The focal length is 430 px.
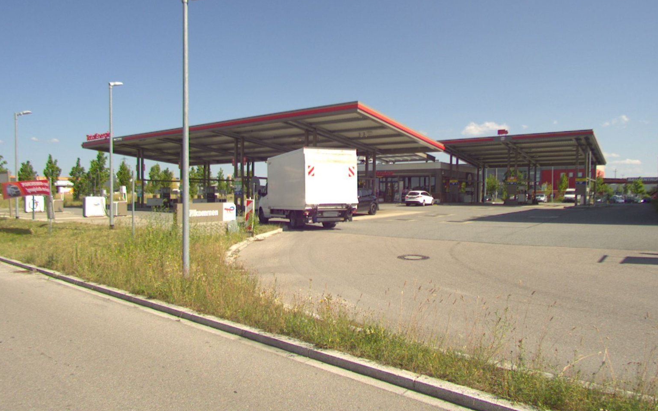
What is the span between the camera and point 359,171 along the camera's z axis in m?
17.0

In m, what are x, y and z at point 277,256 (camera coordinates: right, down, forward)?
(-1.40, 1.33, 11.59)

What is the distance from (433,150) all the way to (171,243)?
27.1 meters

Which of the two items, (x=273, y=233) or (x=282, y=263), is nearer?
(x=282, y=263)

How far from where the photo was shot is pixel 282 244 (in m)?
13.8

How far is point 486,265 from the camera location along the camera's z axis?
9.74 metres

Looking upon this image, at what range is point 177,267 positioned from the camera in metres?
7.91

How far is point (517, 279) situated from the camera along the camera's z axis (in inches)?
314

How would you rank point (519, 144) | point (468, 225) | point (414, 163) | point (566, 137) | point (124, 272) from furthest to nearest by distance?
point (414, 163), point (519, 144), point (566, 137), point (468, 225), point (124, 272)

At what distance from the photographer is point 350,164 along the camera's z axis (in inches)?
667

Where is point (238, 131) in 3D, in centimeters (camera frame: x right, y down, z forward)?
(-669, -530, 3144)

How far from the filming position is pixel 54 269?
9386mm

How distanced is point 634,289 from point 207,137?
3157cm

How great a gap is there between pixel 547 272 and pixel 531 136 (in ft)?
116

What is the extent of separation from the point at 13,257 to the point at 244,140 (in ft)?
71.9

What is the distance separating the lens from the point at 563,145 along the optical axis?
43.3m

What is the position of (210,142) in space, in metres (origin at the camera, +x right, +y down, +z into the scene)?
(-10.06, -5.23, 36.01)

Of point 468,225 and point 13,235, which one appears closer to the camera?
point 13,235

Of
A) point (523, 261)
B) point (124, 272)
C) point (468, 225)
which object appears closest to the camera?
point (124, 272)

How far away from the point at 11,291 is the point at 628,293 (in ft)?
34.2

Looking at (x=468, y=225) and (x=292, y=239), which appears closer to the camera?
(x=292, y=239)

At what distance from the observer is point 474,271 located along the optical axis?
8.90 meters

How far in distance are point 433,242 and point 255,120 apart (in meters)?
17.3
